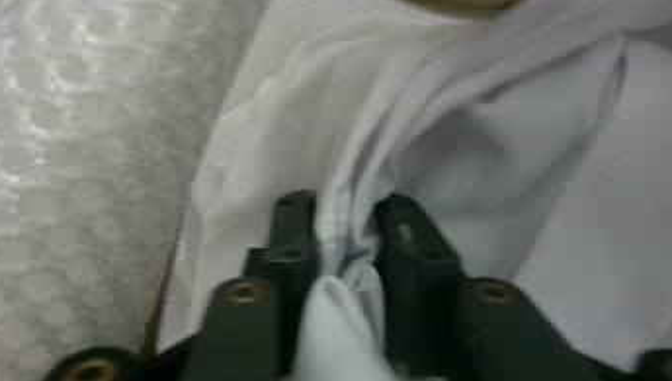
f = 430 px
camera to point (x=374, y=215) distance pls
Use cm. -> 9.6
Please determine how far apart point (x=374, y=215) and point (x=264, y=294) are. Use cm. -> 3.6
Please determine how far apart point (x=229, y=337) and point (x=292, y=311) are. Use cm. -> 2.0
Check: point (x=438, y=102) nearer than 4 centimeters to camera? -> no
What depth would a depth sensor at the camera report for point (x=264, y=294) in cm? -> 6.7
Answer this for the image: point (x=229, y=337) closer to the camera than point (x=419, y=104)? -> yes
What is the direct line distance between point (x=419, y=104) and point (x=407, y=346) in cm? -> 5.1
